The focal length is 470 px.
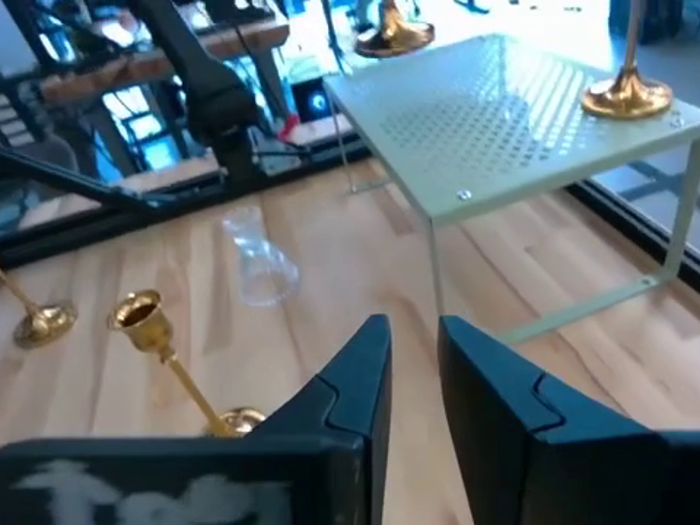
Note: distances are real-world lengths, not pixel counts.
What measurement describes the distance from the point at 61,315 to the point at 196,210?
8.58 inches

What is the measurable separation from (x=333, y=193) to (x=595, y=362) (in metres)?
0.398

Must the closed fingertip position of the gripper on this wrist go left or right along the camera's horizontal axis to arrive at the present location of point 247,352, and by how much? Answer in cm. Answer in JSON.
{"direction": "left", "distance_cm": 11.4}

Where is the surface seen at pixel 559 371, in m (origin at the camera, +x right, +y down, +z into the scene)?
(0.166, 0.086, 0.366)

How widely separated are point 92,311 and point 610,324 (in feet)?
1.776

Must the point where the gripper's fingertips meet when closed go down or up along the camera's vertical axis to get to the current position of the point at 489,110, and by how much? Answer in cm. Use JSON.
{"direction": "up", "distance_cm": 15.1}

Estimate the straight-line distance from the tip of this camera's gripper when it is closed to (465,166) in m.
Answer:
0.258

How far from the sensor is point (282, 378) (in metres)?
0.423

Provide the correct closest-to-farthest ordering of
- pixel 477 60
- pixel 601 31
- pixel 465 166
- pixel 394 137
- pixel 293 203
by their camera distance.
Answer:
1. pixel 465 166
2. pixel 394 137
3. pixel 477 60
4. pixel 293 203
5. pixel 601 31

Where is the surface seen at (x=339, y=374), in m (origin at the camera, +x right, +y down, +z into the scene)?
(-0.002, 0.018, 0.075)

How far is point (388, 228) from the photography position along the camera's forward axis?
0.560 meters

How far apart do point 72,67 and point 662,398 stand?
5.808 ft

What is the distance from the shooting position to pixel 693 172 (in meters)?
0.356

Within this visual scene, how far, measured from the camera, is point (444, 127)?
397 mm

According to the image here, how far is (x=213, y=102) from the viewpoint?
1.976 feet

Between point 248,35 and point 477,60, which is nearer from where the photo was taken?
point 477,60

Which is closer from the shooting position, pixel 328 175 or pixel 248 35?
pixel 328 175

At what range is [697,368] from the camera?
34.2 centimetres

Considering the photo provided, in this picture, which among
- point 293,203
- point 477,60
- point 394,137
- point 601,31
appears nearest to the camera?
point 394,137

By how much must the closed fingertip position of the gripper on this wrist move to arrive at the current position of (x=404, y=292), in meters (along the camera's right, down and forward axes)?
(0.038, 0.012, 0.364)

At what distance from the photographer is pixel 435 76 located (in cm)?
49.1

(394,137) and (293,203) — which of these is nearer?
(394,137)

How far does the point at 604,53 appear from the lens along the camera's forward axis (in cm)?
303.4

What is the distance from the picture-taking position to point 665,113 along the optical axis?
1.117 feet

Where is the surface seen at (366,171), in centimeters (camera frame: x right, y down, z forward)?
(2.5, -13.0, 67.7)

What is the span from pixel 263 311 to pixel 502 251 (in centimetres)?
25.6

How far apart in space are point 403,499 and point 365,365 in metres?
0.284
